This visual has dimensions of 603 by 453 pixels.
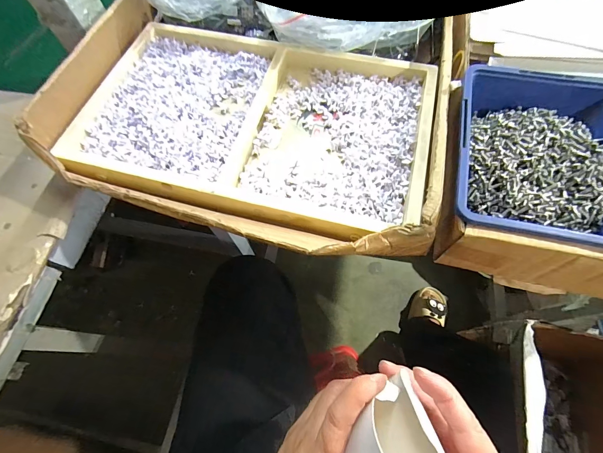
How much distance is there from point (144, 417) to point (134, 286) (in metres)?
0.399

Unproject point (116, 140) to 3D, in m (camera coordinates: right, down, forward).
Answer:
(-0.173, -0.080, 0.277)

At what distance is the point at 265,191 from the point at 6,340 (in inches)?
9.38

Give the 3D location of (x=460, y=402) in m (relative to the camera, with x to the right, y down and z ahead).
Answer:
(0.096, 0.106, 0.180)

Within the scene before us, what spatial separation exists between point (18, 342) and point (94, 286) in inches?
34.95

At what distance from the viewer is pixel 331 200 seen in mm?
253

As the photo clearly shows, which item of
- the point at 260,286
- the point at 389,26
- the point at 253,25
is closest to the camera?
the point at 389,26

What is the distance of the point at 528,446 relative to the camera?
49.1 cm

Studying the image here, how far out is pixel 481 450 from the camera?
171 mm

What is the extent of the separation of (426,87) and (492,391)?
20.34 inches

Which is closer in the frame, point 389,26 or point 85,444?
point 389,26

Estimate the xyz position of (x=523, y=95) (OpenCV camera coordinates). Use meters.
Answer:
(0.186, -0.109, 0.248)

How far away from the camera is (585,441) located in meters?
0.691

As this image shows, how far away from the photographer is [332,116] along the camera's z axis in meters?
0.296

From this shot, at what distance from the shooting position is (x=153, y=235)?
3.421 ft

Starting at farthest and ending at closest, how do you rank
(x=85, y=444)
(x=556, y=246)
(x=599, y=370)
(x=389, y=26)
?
(x=85, y=444) > (x=599, y=370) > (x=389, y=26) > (x=556, y=246)

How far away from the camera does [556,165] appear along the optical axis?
0.219m

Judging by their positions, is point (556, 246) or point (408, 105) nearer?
point (556, 246)

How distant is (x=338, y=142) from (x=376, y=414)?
0.227 meters

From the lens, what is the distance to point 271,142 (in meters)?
0.287

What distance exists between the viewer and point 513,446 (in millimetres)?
471

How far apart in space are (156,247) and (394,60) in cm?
98.4

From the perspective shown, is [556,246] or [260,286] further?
[260,286]
